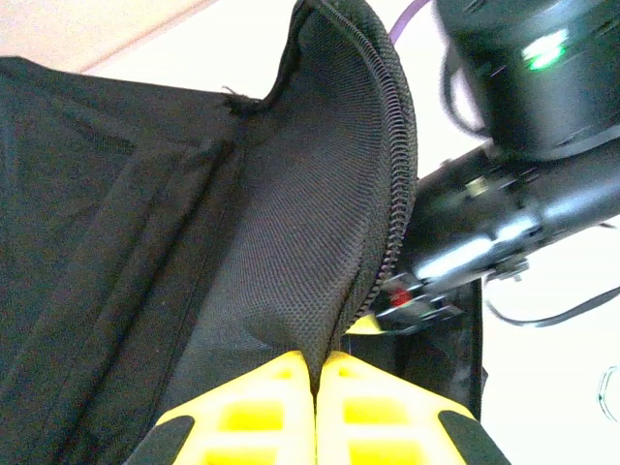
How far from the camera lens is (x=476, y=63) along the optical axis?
0.113 m

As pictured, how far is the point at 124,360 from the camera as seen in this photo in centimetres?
24.9

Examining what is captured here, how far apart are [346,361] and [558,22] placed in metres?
0.100

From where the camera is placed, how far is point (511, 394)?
283 millimetres

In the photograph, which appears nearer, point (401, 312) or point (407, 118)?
point (407, 118)

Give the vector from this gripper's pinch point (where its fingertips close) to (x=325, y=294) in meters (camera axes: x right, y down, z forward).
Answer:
(0.002, -0.018, 0.008)

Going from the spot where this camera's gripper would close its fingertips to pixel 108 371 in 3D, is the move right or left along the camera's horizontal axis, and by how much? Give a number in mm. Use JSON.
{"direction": "left", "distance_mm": 133}

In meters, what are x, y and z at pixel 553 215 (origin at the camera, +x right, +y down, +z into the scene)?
(0.095, -0.006, 0.147)

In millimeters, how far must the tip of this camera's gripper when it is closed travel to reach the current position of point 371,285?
26

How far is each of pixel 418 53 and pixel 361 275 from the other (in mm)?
452

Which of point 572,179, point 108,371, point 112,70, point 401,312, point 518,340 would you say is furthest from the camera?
point 112,70

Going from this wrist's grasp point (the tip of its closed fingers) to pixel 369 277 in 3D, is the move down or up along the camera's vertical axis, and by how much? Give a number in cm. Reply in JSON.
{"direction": "up", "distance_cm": 2.2}

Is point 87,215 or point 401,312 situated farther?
point 87,215

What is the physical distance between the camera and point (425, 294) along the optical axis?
0.175 m

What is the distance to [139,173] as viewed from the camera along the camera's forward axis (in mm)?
283

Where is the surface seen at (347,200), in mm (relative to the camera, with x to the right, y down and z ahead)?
(11, -9, 119)

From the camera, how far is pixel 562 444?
0.268 m

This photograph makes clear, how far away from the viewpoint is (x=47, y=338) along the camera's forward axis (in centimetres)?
23.9

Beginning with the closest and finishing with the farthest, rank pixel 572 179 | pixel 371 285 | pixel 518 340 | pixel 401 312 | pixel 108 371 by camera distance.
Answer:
pixel 371 285, pixel 572 179, pixel 401 312, pixel 108 371, pixel 518 340

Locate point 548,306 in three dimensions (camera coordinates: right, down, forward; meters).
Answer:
(0.199, 0.064, 0.316)

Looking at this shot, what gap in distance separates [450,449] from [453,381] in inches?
7.48

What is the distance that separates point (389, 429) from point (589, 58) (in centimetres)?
11.0

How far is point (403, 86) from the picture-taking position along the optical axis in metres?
0.102

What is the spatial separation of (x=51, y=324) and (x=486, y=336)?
1.032 ft

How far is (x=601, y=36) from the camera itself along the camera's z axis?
0.099m

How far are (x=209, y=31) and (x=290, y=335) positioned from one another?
49.8 centimetres

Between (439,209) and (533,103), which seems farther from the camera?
(439,209)
